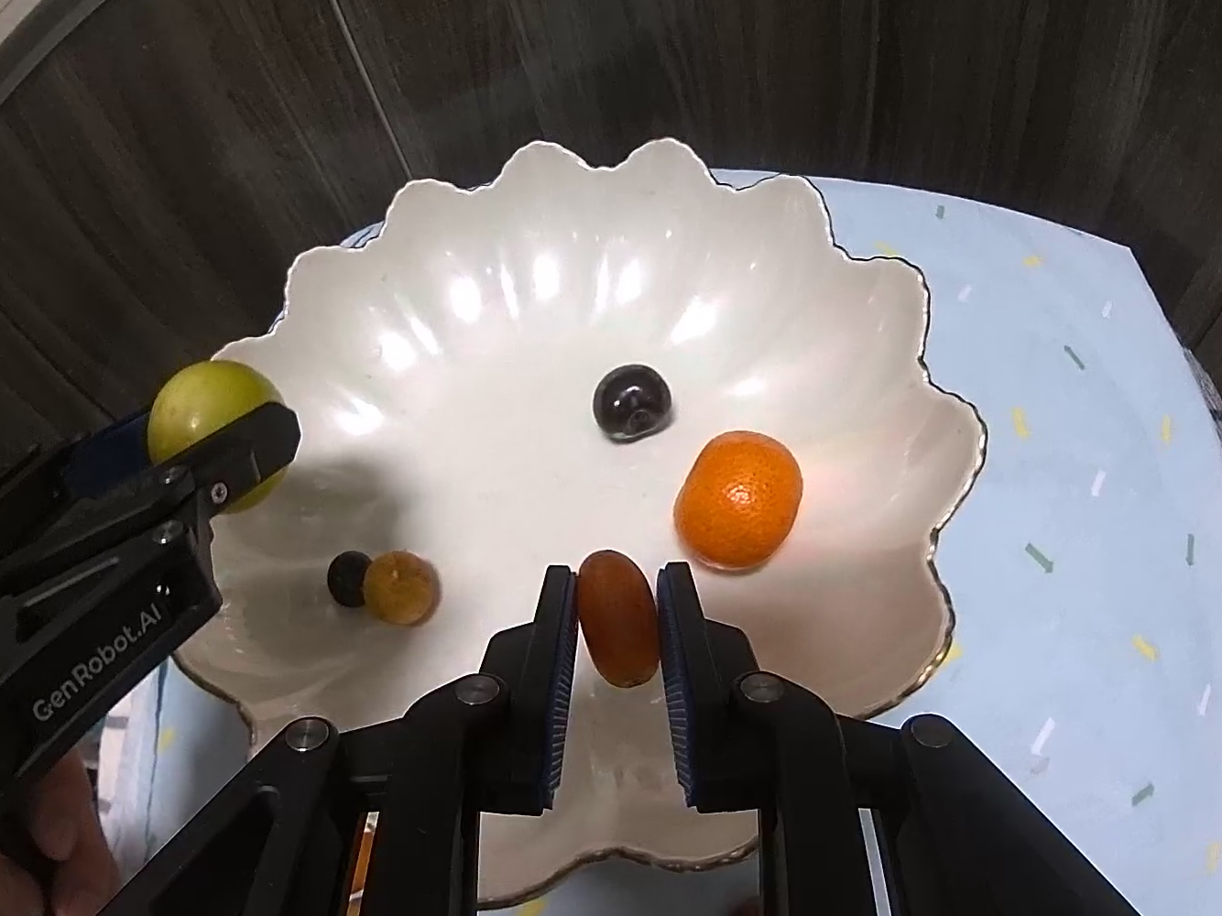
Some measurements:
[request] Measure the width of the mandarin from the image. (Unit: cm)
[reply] 3.7 cm
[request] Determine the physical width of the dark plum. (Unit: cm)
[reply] 2.9 cm
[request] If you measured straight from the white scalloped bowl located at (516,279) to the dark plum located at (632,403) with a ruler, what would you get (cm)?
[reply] 9.6 cm
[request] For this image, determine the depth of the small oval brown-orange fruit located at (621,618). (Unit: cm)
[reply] 11.1 cm
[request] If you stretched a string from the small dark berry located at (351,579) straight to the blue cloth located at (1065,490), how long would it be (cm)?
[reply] 29.2 cm
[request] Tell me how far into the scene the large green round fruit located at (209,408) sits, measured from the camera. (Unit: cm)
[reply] 12.7 cm
